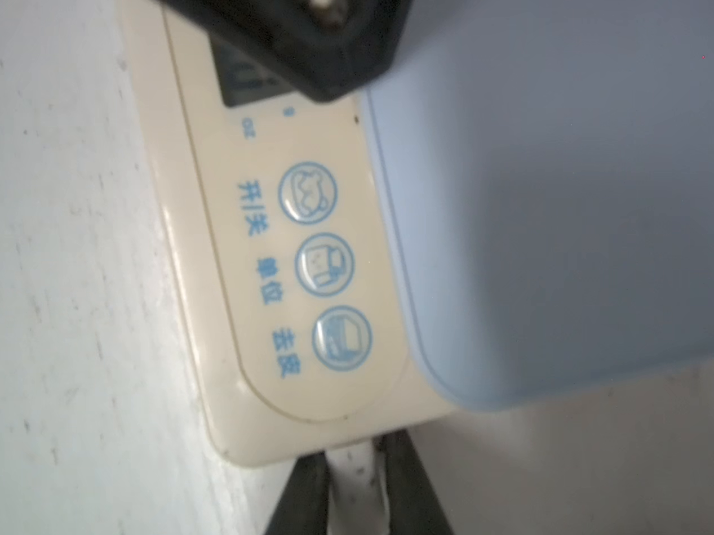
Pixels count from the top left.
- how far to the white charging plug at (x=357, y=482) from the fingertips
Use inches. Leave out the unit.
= 0.4
